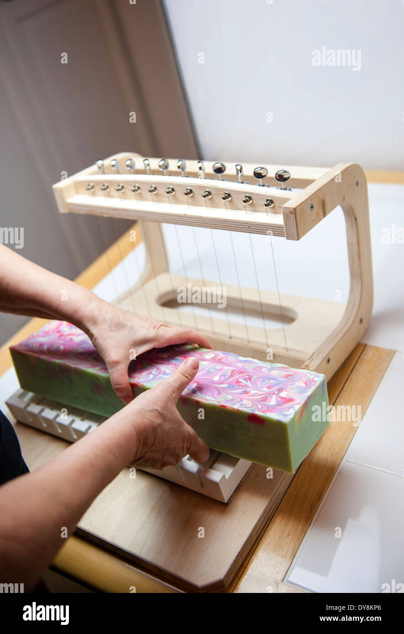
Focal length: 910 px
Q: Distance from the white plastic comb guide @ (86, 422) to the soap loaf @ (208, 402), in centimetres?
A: 18.5 cm
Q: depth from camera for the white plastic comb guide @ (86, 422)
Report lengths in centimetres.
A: 95.6 cm
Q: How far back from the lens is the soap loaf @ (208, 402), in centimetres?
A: 82.6 cm
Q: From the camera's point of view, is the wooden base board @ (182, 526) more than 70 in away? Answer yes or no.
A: No
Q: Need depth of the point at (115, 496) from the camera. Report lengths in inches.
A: 35.2 in
